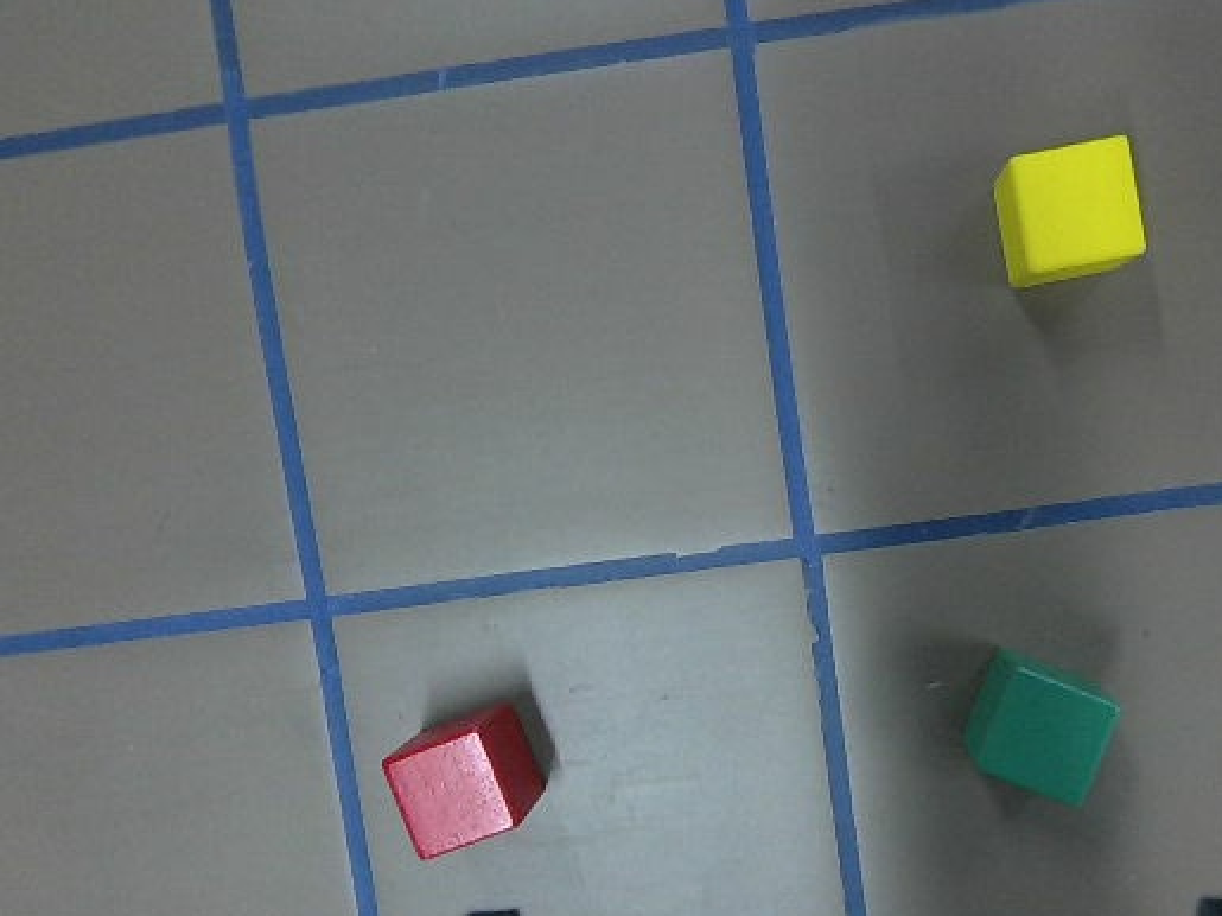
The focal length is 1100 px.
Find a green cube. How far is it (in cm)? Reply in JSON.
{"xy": [1040, 729], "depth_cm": 47.1}
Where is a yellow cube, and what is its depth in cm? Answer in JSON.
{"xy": [1068, 198], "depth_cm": 45.3}
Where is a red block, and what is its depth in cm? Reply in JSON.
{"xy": [466, 779], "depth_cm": 48.6}
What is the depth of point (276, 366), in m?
0.52
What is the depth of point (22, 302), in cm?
52.4
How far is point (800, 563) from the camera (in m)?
0.52
